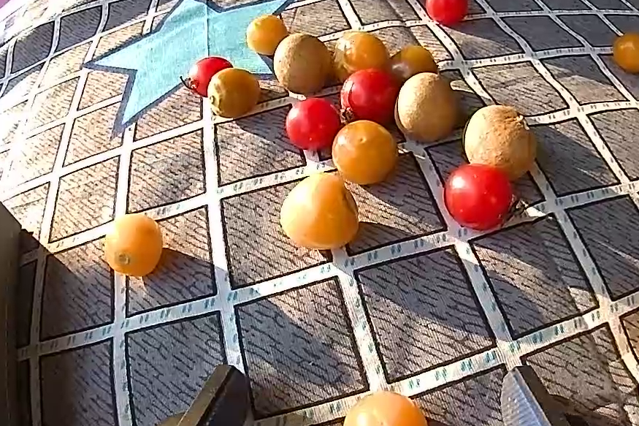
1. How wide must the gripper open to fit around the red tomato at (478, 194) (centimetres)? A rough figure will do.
2
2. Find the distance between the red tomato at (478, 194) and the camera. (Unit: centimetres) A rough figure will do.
14
